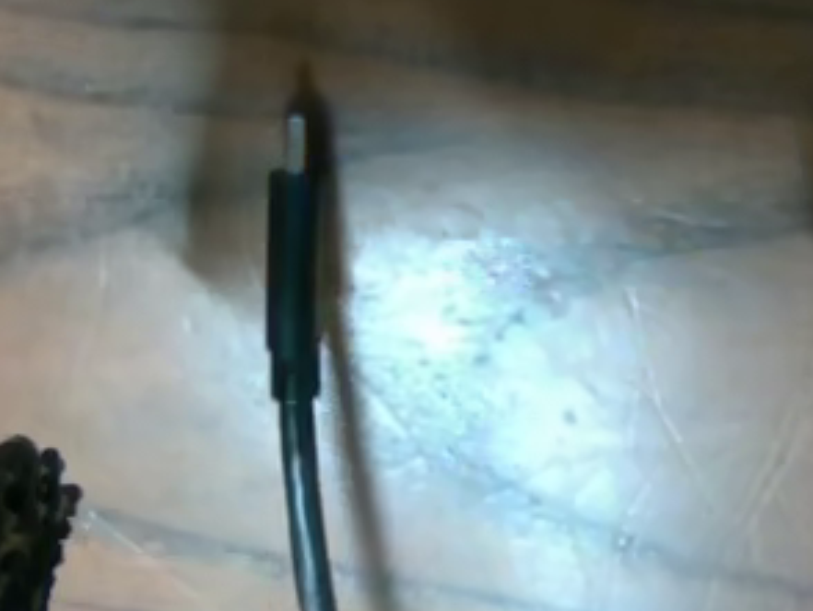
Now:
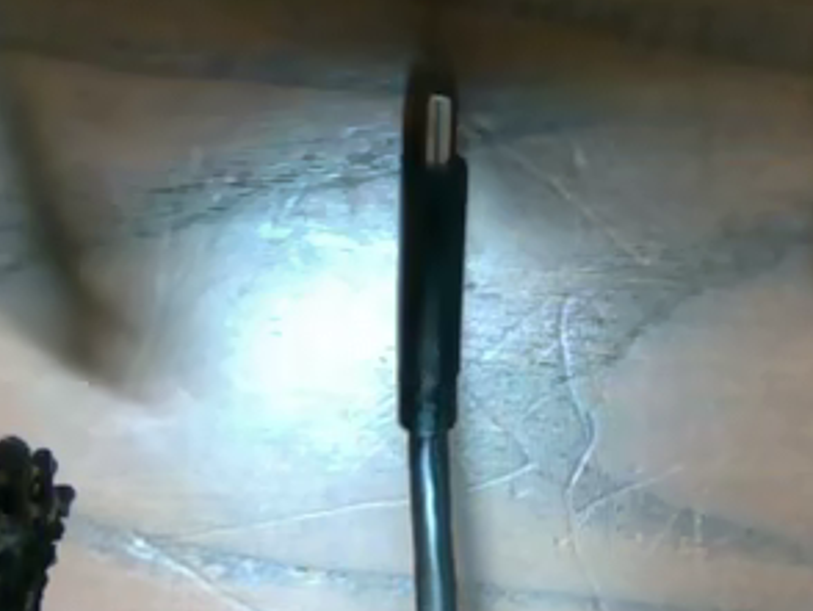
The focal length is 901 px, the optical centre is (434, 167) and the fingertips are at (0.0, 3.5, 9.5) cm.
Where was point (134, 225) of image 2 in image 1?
[78, 227]
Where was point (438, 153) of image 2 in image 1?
[291, 165]
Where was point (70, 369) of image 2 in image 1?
[34, 351]
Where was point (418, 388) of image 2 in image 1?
[281, 361]
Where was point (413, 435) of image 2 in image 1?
[282, 405]
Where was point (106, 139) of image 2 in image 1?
[55, 155]
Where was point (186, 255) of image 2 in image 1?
[120, 254]
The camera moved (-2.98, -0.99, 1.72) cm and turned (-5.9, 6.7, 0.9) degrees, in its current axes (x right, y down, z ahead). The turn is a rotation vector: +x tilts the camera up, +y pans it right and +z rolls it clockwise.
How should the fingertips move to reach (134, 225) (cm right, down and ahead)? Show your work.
Match in image 1: (78, 227)
Lens distortion: small
Without the rotation = (78, 227) rotated by (5.9, -6.7, -0.9) degrees = (-49, 142)
Parallax in x = -49 - 134 = -183 px
Pixels from centre = -49 - 434 = -483 px
Depth = (focal length * move right - pixels from centre * move ahead) / parallax = (901 * (-2.98) - (-483) * 1.72) / (-183) = (-2684.98 - (-830.76)) / (-183) = -1854.22 / (-183) = 10.1 cm
Right of the camera = (x - centre x) * depth / focal length = (134 - 434) * 10.1 / 901 = -3.4 cm
Down from the camera = (y - centre y) * depth / focal length = (225 - 167) * 10.1 / 901 = 0.7 cm
From the fingertips = (right, down, depth) - fingertips = (-3.4, 0.7, 10.1) - (0.0, 3.5, 9.5) = (-3.4, -2.8, 0.6) cm
Would closing now pinch that exact spot? no
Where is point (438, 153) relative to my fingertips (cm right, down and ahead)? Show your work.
Match in image 1: (291, 165)
Lens distortion: small
Without the rotation = (291, 165) rotated by (5.9, -6.7, -0.9) degrees = (178, 74)
Parallax in x = 178 - 438 = -260 px
Pixels from centre = 178 - 434 = -256 px
Depth = (focal length * move right - pixels from centre * move ahead) / parallax = (901 * (-2.98) - (-256) * 1.72) / (-260) = (-2684.98 - (-440.32)) / (-260) = -2244.66 / (-260) = 8.6 cm
Right of the camera = (x - centre x) * depth / focal length = (438 - 434) * 8.6 / 901 = 0.0 cm
Down from the camera = (y - centre y) * depth / focal length = (153 - 167) * 8.6 / 901 = -0.1 cm
From the fingertips = (right, down, depth) - fingertips = (0.0, -0.1, 8.6) - (0.0, 3.5, 9.5) = (0.0, -3.6, -0.9) cm
Would closing now pinch that exact spot? no
